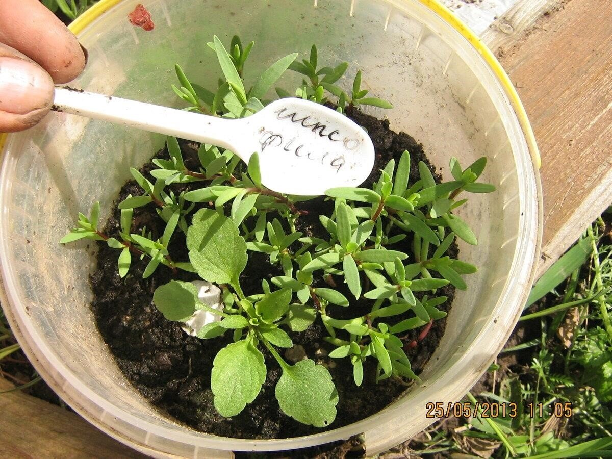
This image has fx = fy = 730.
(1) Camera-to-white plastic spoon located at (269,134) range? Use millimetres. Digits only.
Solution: 270
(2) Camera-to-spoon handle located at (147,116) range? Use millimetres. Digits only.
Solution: 248
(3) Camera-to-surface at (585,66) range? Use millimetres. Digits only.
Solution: 323
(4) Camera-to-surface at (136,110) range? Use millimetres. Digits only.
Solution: 247
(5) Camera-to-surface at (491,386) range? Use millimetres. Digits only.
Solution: 337
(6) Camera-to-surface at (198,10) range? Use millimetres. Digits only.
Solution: 299
